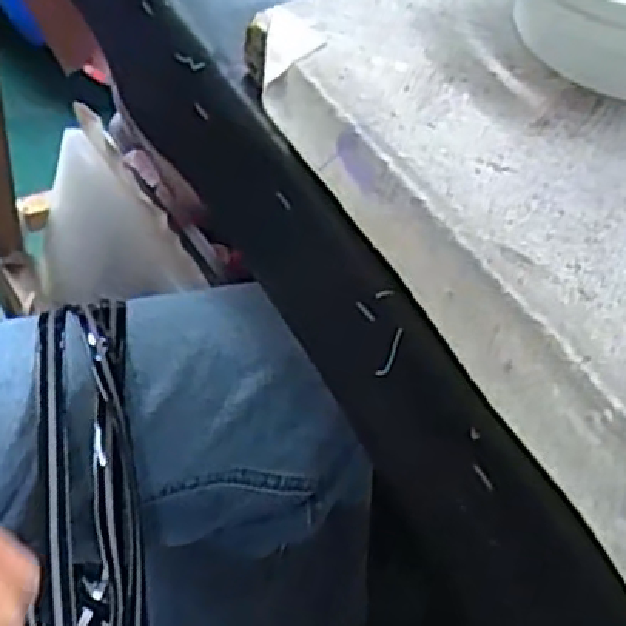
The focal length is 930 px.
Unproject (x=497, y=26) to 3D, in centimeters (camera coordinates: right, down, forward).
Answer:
(7.0, -10.8, 37.1)

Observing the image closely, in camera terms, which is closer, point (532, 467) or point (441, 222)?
point (532, 467)

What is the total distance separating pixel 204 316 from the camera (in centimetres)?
45.5

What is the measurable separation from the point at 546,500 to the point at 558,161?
0.123 meters

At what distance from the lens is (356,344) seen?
1.130 ft

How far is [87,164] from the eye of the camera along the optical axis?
3.361 ft

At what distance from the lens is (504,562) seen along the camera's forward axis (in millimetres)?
288

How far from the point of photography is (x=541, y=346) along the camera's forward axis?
278 millimetres

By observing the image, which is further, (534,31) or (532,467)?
(534,31)

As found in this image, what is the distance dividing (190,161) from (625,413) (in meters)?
0.238

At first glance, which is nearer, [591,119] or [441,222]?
[441,222]

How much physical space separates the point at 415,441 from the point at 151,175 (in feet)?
2.282

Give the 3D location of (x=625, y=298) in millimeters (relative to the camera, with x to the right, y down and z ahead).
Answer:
(95, -4, 290)

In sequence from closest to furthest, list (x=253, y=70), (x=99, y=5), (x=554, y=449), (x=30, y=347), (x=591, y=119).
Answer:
(x=554, y=449) < (x=591, y=119) < (x=253, y=70) < (x=30, y=347) < (x=99, y=5)

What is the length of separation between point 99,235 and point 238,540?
59.9 cm

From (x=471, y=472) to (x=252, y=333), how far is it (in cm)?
17.6

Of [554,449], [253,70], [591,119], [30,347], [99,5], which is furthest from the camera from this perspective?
[99,5]

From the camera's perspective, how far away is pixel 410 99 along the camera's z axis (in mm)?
343

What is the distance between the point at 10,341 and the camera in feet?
1.396

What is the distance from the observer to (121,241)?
100.4 cm

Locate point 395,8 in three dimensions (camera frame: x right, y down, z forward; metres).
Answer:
(0.032, -0.120, 0.386)

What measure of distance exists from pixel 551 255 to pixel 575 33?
0.300ft

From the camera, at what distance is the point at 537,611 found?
277 mm
